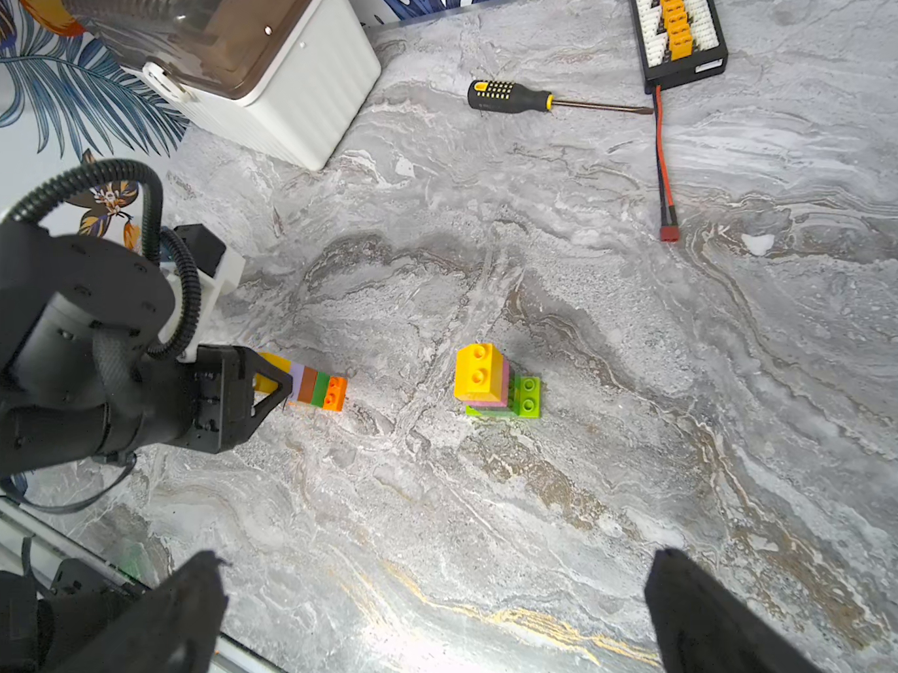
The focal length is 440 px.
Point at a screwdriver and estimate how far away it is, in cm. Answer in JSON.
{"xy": [493, 97], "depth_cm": 47.7}
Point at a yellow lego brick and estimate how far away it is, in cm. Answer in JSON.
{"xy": [481, 361], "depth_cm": 29.8}
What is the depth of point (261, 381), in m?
0.35
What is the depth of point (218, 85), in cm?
48.0
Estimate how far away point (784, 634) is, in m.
0.27
